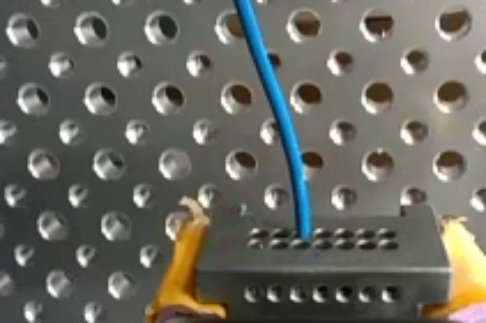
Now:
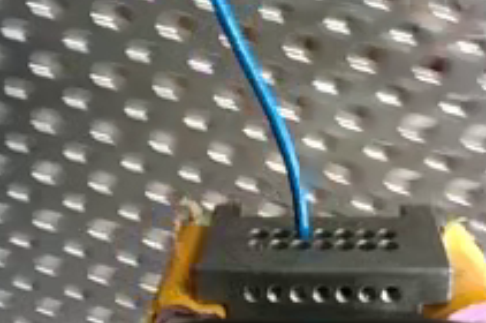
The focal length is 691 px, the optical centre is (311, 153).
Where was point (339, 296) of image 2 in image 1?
moved
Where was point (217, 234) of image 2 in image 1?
on the gripper
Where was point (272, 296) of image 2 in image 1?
moved
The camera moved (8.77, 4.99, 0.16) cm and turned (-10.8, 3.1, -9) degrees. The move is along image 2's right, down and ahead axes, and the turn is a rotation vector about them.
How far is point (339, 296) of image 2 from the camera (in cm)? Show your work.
Match in image 1: it moved, so can't triangulate
Estimated depth: about 11.3 cm
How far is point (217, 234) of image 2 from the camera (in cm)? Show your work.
Match in image 1: it moves with the camera, so can't triangulate
Estimated depth: about 12.2 cm
